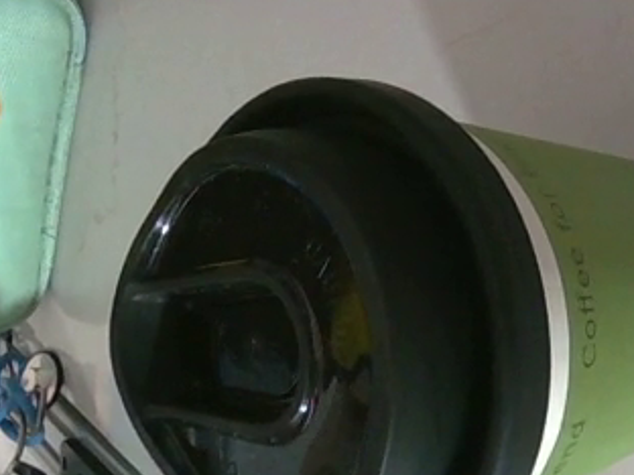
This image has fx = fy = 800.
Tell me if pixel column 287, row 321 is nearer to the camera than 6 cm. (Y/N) N.
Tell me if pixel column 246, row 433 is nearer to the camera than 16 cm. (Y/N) Y.
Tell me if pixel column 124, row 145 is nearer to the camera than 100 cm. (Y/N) Y.
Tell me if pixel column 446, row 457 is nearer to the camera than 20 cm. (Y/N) Y.
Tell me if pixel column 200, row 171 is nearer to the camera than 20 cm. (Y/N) Y.
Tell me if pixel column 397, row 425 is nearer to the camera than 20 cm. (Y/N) Y.
